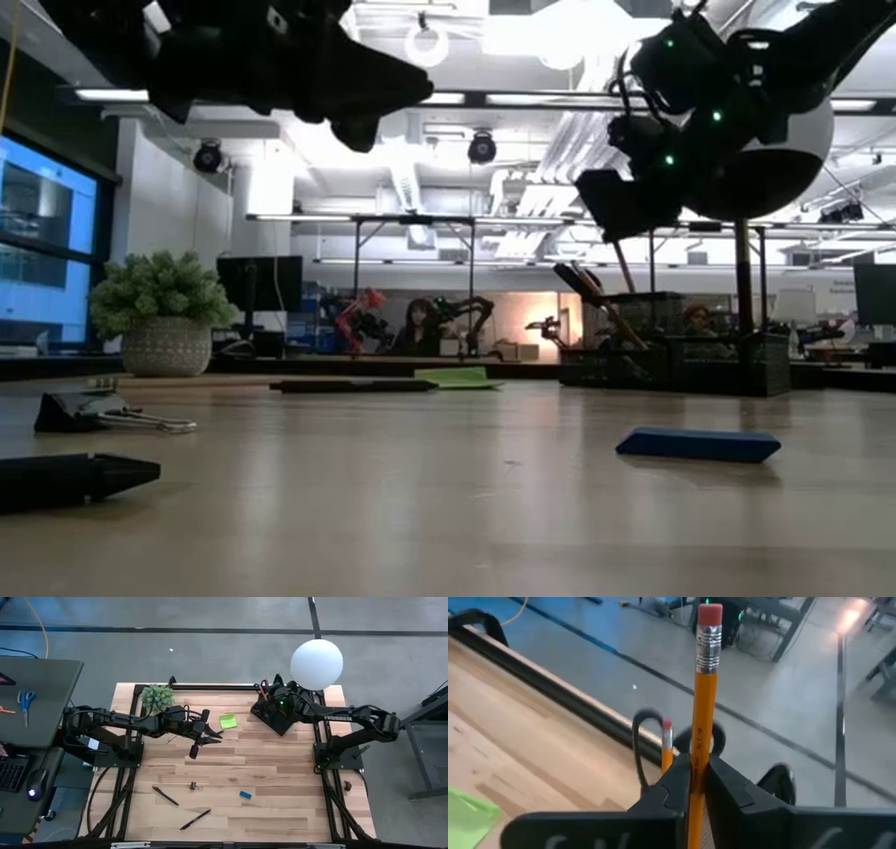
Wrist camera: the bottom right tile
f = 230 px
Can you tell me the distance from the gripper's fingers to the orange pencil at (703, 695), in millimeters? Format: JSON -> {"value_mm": 40}
